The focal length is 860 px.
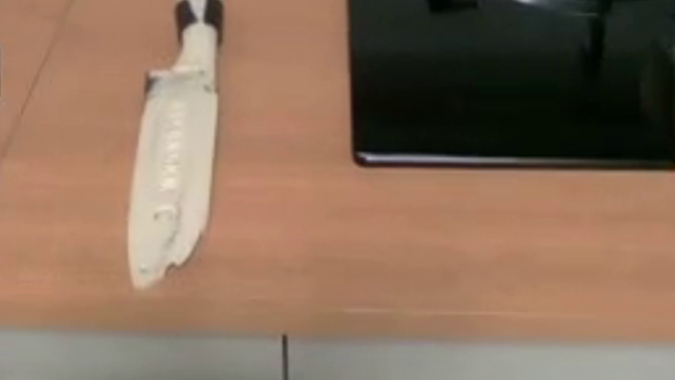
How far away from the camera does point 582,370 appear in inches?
16.77

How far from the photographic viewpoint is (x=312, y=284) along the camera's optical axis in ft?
1.248

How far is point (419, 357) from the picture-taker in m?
0.418

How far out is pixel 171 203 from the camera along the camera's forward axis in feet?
1.303

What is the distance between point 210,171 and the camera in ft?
1.367

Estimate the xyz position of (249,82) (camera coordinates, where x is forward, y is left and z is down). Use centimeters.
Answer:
(47.4, 5.0, -6.0)

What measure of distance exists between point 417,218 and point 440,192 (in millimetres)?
20

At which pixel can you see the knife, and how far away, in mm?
(171,127), 429 mm

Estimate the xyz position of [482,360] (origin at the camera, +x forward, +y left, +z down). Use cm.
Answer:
(41.9, -6.6, 7.8)

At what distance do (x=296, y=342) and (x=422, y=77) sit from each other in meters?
0.165

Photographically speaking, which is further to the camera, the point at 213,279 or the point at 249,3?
the point at 249,3

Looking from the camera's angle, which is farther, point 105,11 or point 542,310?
point 105,11

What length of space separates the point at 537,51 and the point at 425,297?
19.0 cm

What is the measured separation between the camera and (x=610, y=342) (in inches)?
15.31

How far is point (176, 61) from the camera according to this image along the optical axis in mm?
485

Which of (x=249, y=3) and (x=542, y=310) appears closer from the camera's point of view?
(x=542, y=310)

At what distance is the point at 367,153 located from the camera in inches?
17.06

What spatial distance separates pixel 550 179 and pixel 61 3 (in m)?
0.318
